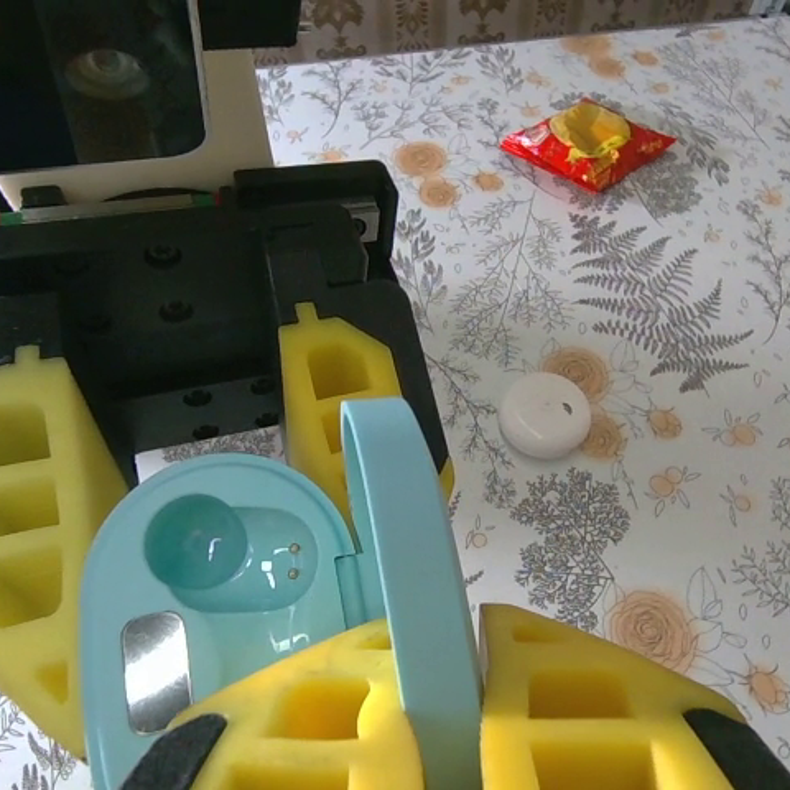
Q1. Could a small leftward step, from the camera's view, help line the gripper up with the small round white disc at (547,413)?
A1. no

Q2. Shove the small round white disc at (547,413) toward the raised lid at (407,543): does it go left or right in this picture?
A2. left

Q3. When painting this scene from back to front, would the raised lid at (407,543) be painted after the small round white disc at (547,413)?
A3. yes

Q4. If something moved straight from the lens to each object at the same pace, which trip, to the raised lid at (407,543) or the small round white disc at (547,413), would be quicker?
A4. the raised lid

